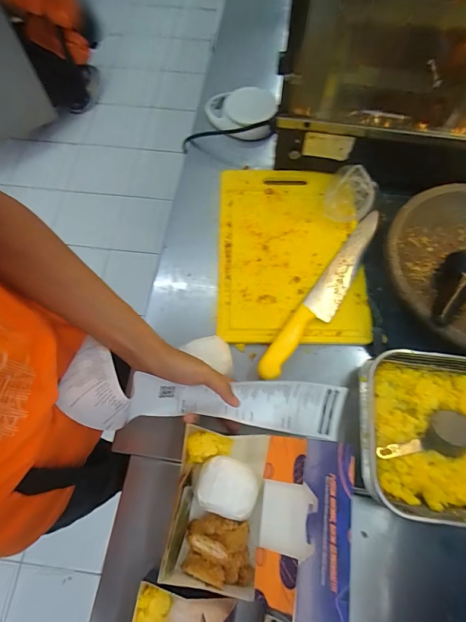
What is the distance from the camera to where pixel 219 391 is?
442mm

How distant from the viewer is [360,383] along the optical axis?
0.519 m

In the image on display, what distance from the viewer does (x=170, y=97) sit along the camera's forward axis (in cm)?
179.6

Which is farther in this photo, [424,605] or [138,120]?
[138,120]

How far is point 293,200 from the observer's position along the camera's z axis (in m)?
0.668

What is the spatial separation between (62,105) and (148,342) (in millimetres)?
1733

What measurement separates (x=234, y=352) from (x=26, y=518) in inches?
13.18

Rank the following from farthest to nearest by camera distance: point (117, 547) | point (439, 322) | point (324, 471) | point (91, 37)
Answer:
point (91, 37) > point (117, 547) > point (439, 322) > point (324, 471)

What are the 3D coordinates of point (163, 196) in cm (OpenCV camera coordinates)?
(-32.1, -52.6, 166.9)

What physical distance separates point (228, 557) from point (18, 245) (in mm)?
426

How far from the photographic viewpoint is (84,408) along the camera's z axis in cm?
40.4

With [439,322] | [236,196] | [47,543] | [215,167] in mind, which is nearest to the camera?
[439,322]

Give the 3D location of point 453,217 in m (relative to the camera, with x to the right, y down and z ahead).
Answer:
(0.359, -0.153, 0.592)

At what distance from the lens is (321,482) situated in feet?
1.321

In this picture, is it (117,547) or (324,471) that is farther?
(117,547)

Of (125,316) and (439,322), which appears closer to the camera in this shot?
(125,316)

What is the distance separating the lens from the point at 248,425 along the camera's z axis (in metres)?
0.484

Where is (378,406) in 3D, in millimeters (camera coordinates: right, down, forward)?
(208, 136, 517)

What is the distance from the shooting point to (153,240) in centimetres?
164.3

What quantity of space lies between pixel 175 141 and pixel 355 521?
5.510ft

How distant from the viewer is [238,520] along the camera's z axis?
453 millimetres

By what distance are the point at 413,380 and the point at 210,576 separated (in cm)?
36.9

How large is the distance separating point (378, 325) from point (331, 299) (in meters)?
0.083
